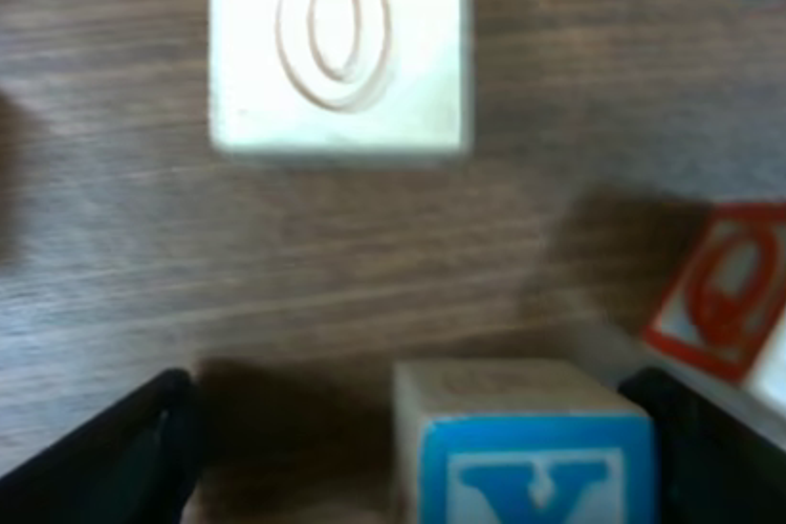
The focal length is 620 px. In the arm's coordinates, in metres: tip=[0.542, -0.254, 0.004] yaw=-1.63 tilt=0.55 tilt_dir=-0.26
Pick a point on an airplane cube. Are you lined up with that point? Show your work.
Airplane cube: pixel (524, 440)
Where the gripper would land: (411, 400)
Error right in the picture ≈ 0.013 m
Error up in the picture ≈ 0.001 m
Picture right, in the arm's axes = (cos(yaw), sin(yaw)) = (cos(-1.63), sin(-1.63)) = (-0.059, -0.998)
Picture up, in the arm's axes = (-sin(yaw), cos(yaw)) = (0.998, -0.059)
Move = error right · picture right + error up · picture up = 0.013 · (-0.059, -0.998) + 0.001 · (0.998, -0.059) = (0.000, -0.013) m
Goal = tip + move = (0.542, -0.254) + (0.000, -0.013) = (0.542, -0.267) m
Distance to move = √(0.000² + (-0.013)²) = 0.013 m
Lined up (within 0.02 m)? 0.013 < 0.02, so yes
